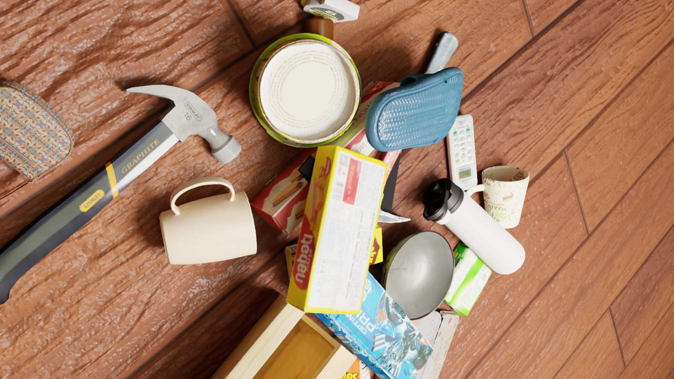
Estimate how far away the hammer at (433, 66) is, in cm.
76.6
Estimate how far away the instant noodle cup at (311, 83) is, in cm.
59.5
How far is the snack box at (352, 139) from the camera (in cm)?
67.5
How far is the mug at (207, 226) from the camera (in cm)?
58.4
